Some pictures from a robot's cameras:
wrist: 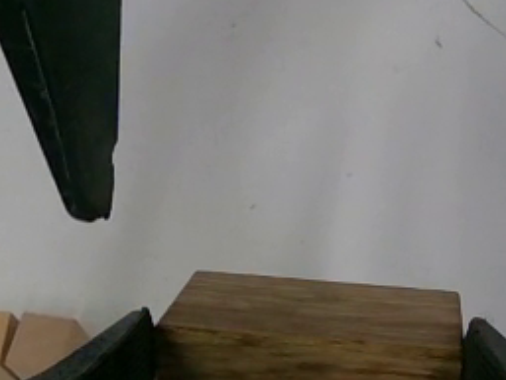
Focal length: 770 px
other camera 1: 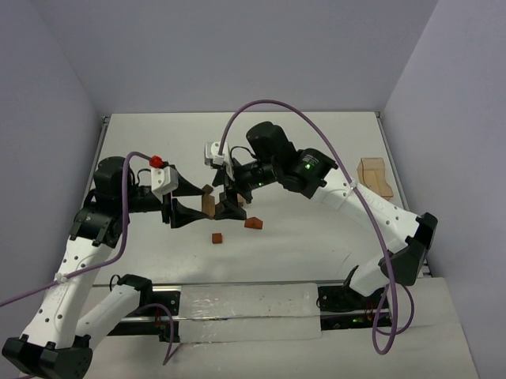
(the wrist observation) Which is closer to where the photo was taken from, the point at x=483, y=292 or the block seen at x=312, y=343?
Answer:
The block seen at x=312, y=343.
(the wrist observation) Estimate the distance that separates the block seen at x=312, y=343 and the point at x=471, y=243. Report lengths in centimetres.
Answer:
36.5 centimetres.
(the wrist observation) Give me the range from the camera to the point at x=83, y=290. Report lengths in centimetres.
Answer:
49.1 centimetres.
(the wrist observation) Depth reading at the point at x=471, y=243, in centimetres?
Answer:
48.4 centimetres.
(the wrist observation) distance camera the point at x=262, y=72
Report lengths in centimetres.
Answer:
57.7 centimetres.
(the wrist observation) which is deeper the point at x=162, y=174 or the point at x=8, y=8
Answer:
The point at x=162, y=174.
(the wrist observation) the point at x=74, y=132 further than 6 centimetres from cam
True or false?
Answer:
True.
